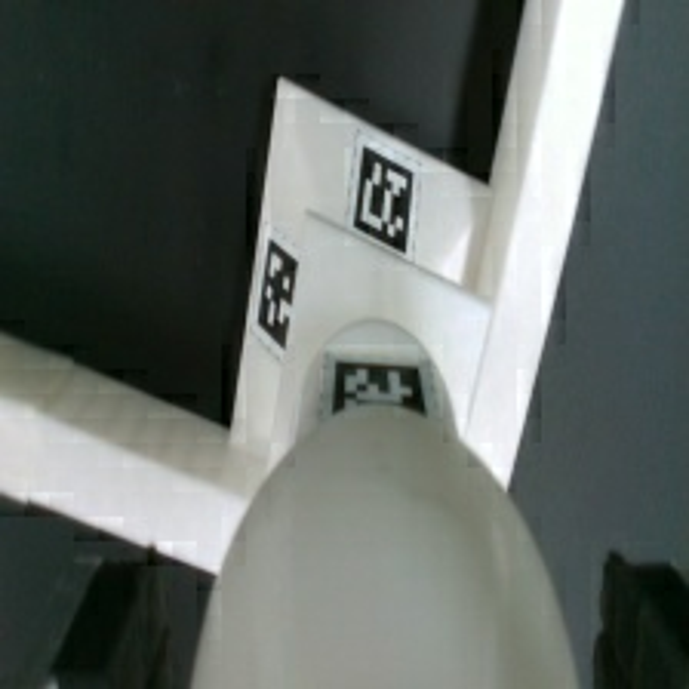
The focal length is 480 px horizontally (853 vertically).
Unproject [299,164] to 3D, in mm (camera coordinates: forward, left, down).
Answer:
(176, 18, -36)

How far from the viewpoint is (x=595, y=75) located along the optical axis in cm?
16.1

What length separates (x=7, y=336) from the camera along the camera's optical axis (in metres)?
0.193

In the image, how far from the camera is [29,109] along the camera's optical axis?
0.181 metres

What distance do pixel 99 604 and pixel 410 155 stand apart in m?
0.139

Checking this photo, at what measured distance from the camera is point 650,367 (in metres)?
0.215

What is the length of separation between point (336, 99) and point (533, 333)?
88mm

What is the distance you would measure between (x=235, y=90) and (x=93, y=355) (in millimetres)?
84

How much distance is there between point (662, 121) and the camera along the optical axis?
196mm

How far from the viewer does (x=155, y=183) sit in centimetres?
18.8

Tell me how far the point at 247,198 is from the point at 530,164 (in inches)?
4.13

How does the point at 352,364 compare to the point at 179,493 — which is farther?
the point at 179,493

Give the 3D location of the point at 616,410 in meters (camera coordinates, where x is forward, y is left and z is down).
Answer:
(0.218, -0.119, 0.018)

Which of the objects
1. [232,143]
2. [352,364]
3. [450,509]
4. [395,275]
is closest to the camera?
[450,509]

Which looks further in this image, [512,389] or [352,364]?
[512,389]

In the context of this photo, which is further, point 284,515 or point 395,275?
point 395,275

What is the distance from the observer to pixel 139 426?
188 millimetres

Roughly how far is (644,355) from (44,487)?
0.798 ft

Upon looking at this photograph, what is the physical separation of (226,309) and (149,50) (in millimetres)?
61

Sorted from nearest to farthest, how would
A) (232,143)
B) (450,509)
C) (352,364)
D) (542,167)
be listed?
(450,509) → (352,364) → (542,167) → (232,143)

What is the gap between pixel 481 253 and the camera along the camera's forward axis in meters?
0.187

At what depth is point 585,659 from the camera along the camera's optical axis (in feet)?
0.789

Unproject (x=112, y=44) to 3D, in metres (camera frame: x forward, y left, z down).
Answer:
(0.179, 0.087, -0.061)
